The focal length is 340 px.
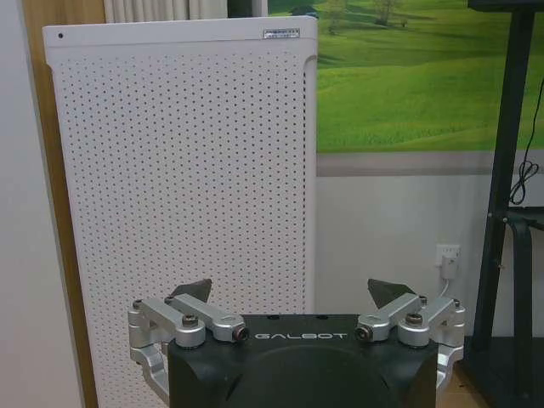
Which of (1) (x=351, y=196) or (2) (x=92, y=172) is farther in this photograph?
(1) (x=351, y=196)

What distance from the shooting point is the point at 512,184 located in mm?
1176

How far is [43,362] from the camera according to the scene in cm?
87.2

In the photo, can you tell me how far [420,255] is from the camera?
125.5 centimetres

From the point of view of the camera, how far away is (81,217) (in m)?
0.750

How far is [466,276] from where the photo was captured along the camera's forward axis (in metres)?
1.258

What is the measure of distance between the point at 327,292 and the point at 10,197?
1053mm

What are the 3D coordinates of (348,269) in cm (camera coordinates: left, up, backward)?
(-28.7, -23.3, -129.0)

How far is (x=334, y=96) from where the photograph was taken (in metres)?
1.160

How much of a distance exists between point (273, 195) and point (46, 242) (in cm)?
56.4

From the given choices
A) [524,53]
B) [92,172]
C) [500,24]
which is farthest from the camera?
[500,24]

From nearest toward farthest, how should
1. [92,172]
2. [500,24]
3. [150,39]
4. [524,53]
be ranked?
1. [150,39]
2. [92,172]
3. [524,53]
4. [500,24]

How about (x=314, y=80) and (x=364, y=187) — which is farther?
(x=364, y=187)

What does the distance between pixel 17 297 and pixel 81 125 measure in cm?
48.4

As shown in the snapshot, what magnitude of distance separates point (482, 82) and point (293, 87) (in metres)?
0.822

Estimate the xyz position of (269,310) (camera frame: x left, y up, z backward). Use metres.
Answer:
(0.010, -0.234, -0.766)

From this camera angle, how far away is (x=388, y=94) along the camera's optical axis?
1.146 metres

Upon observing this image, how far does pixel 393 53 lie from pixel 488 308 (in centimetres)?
92.6

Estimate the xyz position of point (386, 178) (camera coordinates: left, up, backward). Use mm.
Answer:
(-406, 111, -1205)

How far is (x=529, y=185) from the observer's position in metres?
1.174

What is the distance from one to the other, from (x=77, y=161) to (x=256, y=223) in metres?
0.412

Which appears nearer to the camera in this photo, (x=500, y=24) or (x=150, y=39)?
(x=150, y=39)

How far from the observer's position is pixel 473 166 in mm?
1174
